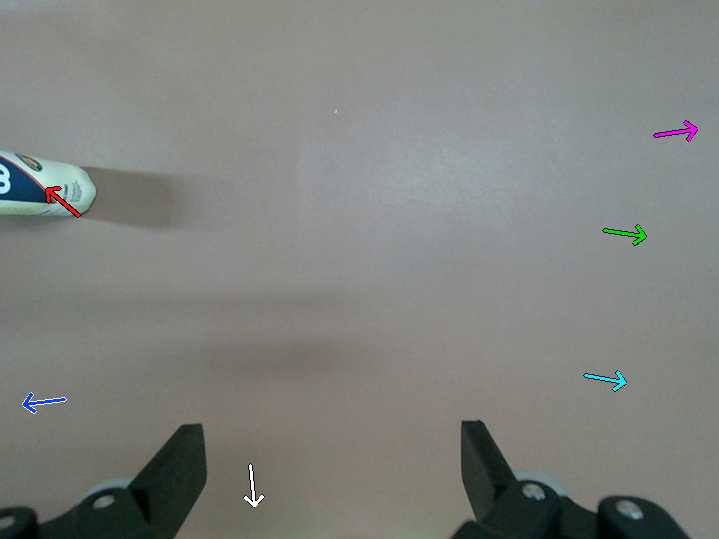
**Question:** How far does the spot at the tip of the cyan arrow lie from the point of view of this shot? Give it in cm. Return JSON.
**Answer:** {"result_cm": 65.5}

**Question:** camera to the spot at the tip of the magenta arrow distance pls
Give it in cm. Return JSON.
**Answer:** {"result_cm": 61.3}

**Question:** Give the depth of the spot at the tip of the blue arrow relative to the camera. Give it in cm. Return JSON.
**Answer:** {"result_cm": 67.1}

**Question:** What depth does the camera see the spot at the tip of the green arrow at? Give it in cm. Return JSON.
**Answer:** {"result_cm": 63.0}

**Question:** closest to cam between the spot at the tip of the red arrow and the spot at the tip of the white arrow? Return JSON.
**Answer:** {"result": "spot at the tip of the red arrow"}

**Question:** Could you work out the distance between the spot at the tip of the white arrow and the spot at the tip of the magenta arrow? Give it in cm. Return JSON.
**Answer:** {"result_cm": 86.7}

